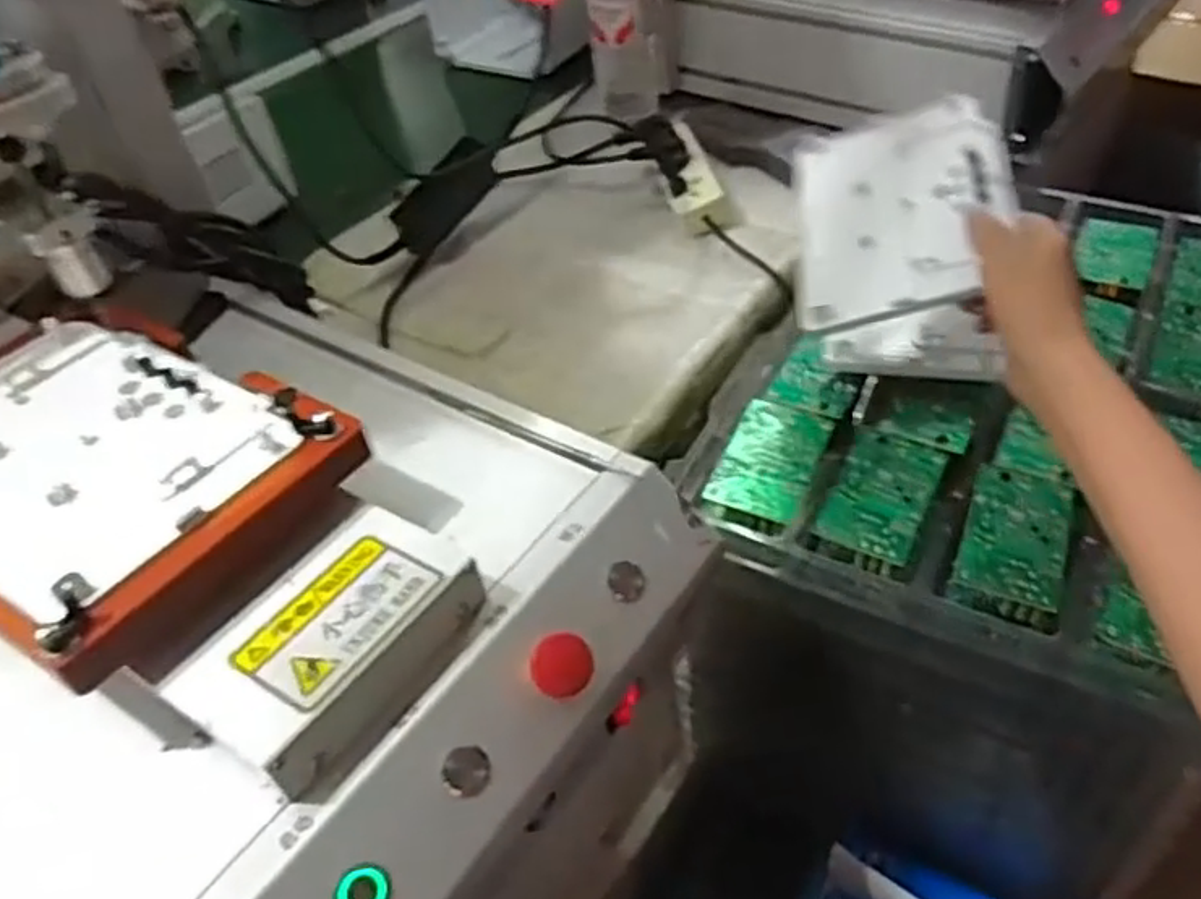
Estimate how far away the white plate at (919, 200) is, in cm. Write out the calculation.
Edge pixels: (908, 111), (908, 315)
True size ≈ 13.4 cm
Apparent size = 315 - 111 = 204 px
Focal length ≈ 940 px
Distance from the camera = focal length * true size / apparent size = 940 * 13.4 / 204 = 61.7 cm
